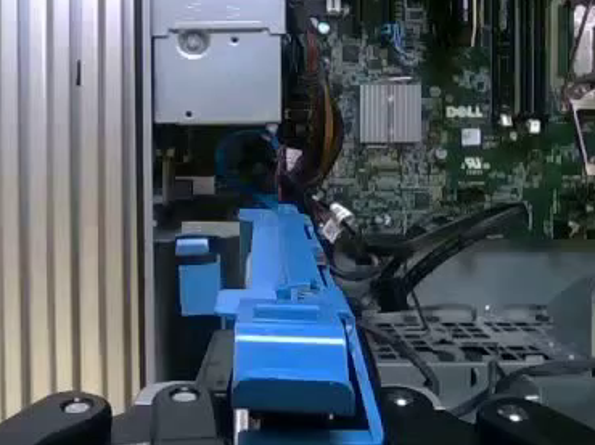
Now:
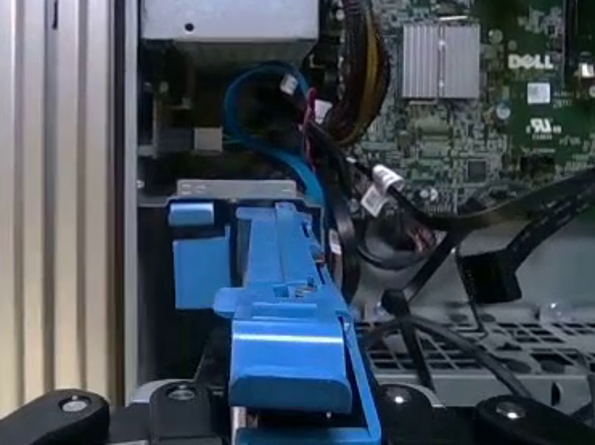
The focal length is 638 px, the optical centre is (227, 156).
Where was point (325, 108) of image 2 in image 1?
[297, 155]
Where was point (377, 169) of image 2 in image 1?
[333, 206]
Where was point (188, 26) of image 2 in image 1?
[188, 113]
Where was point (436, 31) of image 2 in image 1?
[387, 88]
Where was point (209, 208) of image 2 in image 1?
[205, 242]
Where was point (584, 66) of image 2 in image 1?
[504, 117]
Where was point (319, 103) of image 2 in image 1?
[291, 151]
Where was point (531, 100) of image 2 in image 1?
[465, 142]
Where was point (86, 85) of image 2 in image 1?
[104, 132]
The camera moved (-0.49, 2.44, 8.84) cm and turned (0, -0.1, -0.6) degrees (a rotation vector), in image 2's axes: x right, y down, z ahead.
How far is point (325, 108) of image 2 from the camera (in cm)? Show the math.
Same point in image 1: (297, 155)
Lens distortion: small
With the camera's turn undone = (297, 155) rotated by (0, 0.1, 0.6) degrees = (298, 156)
Shift in y = 156 - 108 = 48 px
Pixels from centre = 156 - 156 = 0 px
Depth = (focal length * move down - pixels from centre * move ahead) / shift = (638 * 2.44 - 0 * 8.84) / 48 = (1556.72 - 0) / 48 = 1556.72 / 48 = 32.4 cm
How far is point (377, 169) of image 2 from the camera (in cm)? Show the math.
Same point in image 1: (333, 206)
Lens distortion: small
With the camera's turn undone = (333, 206) rotated by (0, 0.1, 0.6) degrees = (334, 207)
Shift in x = 334 - 377 = -43 px
Pixels from centre = 334 - 227 = 107 px
Depth = (focal length * move right - pixels from centre * move ahead) / shift = (638 * (-0.49) - 107 * 8.84) / (-43) = (-312.62 - 945.88) / (-43) = -1258.5 / (-43) = 29.3 cm
